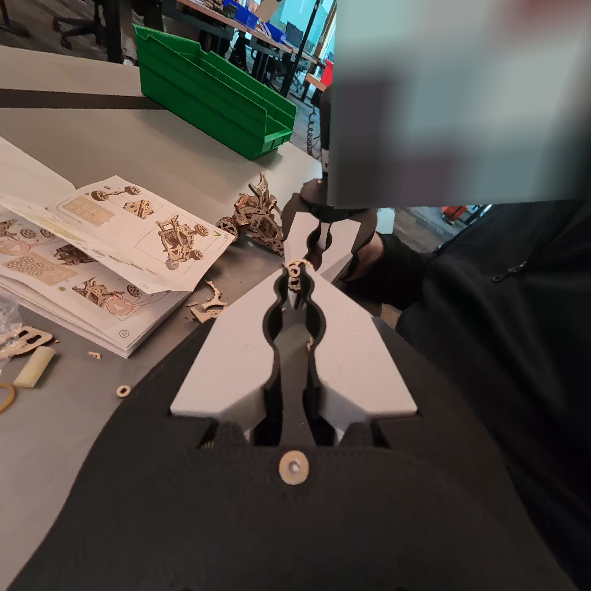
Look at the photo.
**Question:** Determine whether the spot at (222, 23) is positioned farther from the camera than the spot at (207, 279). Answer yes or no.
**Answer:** yes

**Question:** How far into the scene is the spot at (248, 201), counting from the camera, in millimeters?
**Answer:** 342

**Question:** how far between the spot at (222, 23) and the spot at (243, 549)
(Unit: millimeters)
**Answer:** 3354

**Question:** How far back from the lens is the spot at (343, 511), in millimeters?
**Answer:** 43

